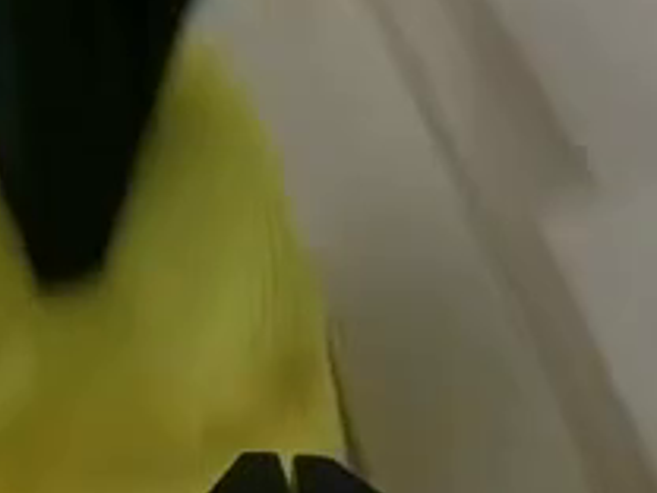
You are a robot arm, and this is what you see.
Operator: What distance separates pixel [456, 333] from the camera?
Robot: roughly 189 mm
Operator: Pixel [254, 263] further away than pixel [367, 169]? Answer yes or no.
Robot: no
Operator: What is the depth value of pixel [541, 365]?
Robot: roughly 181 mm
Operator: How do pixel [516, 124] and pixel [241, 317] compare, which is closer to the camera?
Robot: pixel [241, 317]
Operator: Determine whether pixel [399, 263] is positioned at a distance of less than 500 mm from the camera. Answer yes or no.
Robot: yes
